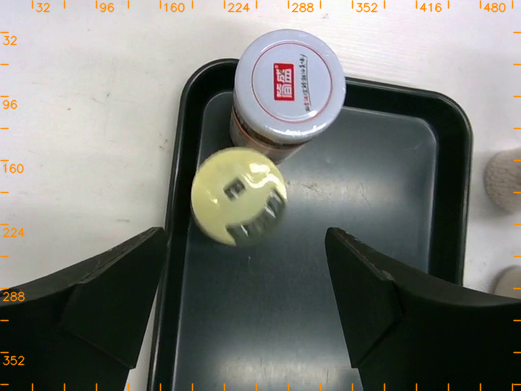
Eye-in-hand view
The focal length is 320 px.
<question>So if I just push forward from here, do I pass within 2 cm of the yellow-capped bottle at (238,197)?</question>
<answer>yes</answer>
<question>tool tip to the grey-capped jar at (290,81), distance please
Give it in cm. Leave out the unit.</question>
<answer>8.7</answer>
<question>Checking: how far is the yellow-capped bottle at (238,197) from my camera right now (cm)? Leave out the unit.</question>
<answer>15.4</answer>
